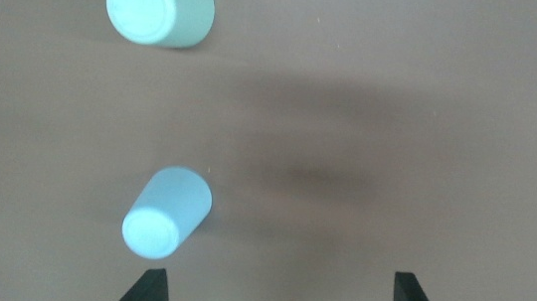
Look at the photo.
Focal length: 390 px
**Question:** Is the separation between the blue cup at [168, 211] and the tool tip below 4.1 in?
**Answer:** no

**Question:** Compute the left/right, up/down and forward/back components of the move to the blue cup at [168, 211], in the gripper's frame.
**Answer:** left 4.9 in, down 1.3 in, forward 8.2 in

